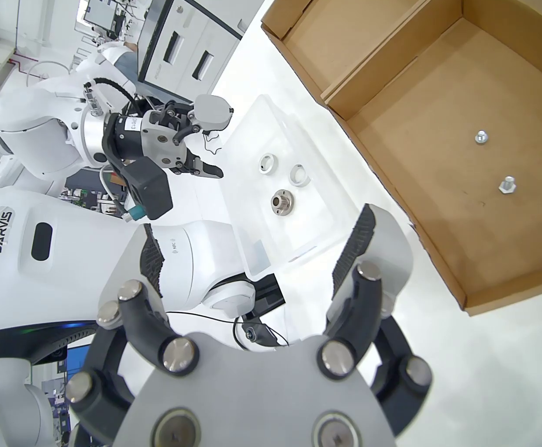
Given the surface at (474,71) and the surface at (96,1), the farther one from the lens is the surface at (96,1).
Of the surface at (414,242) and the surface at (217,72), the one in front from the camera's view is the surface at (414,242).
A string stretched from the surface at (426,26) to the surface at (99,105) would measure 42 centimetres.
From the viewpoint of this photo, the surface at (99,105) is 22 centimetres away.
